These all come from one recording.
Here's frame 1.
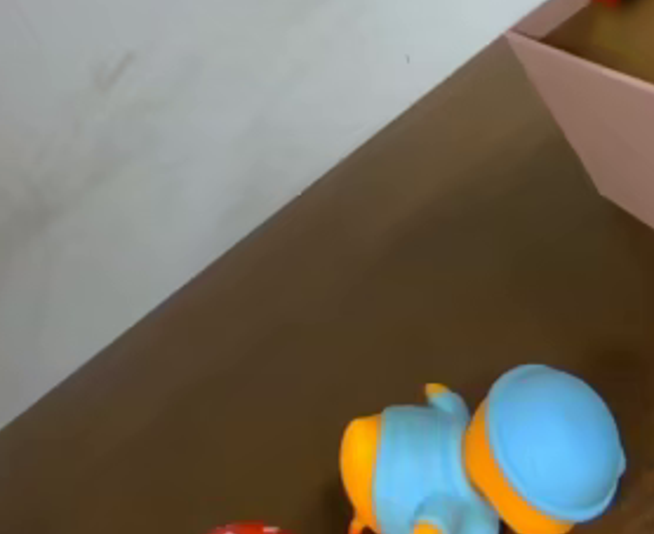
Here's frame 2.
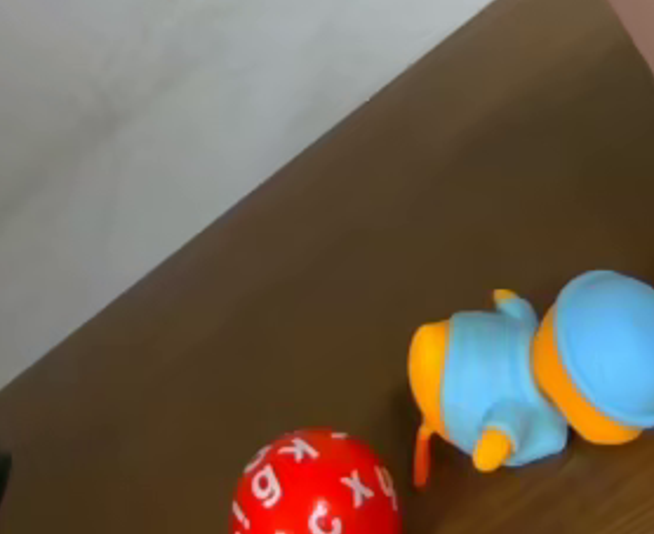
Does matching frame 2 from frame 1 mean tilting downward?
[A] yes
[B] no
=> A
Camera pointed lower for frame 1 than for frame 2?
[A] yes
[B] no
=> B
